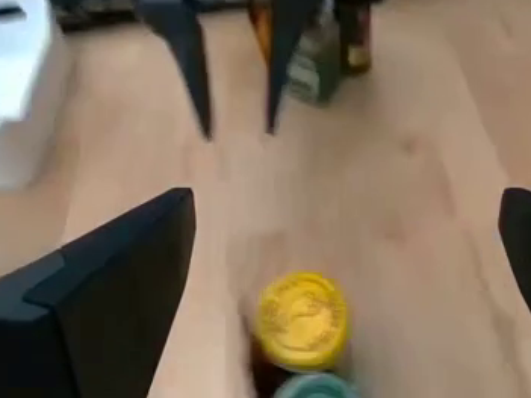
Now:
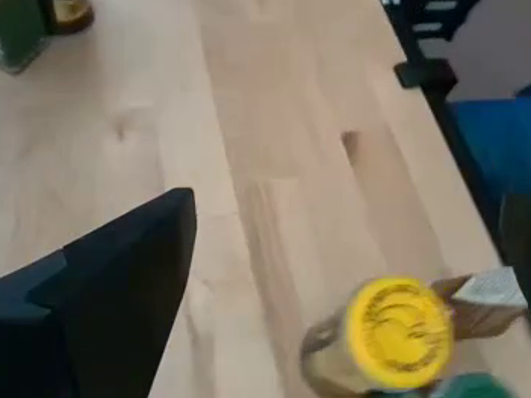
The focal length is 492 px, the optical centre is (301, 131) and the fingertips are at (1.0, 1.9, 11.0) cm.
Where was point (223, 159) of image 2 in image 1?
[499, 170]
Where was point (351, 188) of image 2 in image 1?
out of view
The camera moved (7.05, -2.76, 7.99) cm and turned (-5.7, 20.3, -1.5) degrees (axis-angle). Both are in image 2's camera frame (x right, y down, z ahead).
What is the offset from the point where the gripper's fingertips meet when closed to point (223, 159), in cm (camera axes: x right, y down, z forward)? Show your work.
Same point in image 1: (499, 170)
Lens distortion: small
With the camera's turn undone = (499, 170) rotated by (5.7, -20.3, 1.5) degrees = (314, 122)
Shift in x = 314 - 223 = 91 px
Pixels from centre = 314 - 301 = 13 px
Depth = (focal length * move right - pixels from centre * move ahead) / shift = (492 * 7.05 - 13 * 7.99) / 91 = (3468.6 - 103.87) / 91 = 3364.73 / 91 = 37.0 cm
Right of the camera = (x - centre x) * depth / focal length = (223 - 301) * 37.0 / 492 = -5.9 cm
Down from the camera = (y - centre y) * depth / focal length = (159 - 131) * 37.0 / 492 = 2.1 cm
Offset = (right, down, depth) - fingertips = (-5.9, 2.1, 37.0) - (1.0, 1.9, 11.0) = (-6.9, 0.2, 26.0) cm
If I closed now, would that point be between the fingertips? no
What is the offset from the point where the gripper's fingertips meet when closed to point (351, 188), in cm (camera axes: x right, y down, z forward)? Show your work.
Same point in image 1: out of view, so can't triangulate
Depth ≈ 37.4 cm
Right of the camera = (x - centre x) * depth / focal length = (351 - 301) * 37.4 / 492 = 3.8 cm
Down from the camera = (y - centre y) * depth / focal length = (188 - 131) * 37.4 / 492 = 4.3 cm
Offset = (right, down, depth) - fingertips = (3.8, 4.3, 37.4) - (1.0, 1.9, 11.0) = (2.8, 2.4, 26.4) cm
If I closed now, would that point be between the fingertips? no
